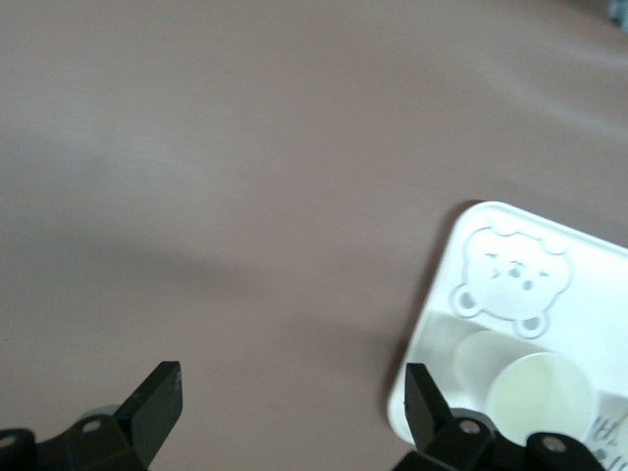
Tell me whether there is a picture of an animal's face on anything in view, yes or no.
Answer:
Yes, a bear's face
Along the gripper's pointing direction, would the tray at pixel (589,284) lie beyond a 39 cm advance?
Answer:
Nope.
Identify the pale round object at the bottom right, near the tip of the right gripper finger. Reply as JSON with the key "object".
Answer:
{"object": "white cup"}
From the jaws, how far left or right is the tray at pixel (589,284)? A rough figure will do.
Answer:
Right: 25 cm.
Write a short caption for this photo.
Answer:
Gripper over a bear-decorated white tray
